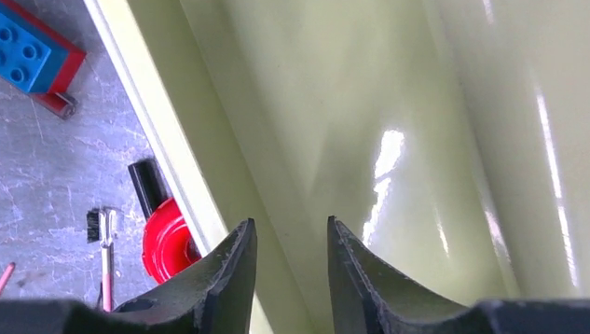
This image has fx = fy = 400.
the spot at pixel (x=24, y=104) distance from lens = 28.1 cm
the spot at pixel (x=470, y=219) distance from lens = 20.6 cm
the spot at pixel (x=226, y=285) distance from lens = 8.7 cm
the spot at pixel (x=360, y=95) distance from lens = 19.6 cm
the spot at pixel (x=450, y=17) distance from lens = 18.4 cm
